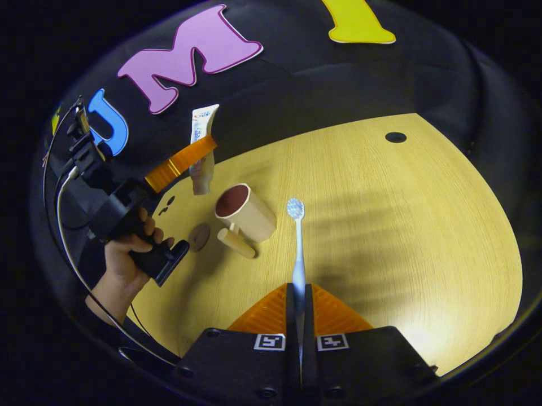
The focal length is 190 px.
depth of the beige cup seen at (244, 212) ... 11.1 inches
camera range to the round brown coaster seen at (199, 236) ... 17.8 inches
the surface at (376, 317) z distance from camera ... 6.2 inches
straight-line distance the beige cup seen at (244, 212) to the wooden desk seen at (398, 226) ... 9.4 inches
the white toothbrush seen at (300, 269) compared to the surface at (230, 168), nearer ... the white toothbrush seen at (300, 269)
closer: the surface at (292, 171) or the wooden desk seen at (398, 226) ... the wooden desk seen at (398, 226)
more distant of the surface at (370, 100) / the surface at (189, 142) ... the surface at (189, 142)
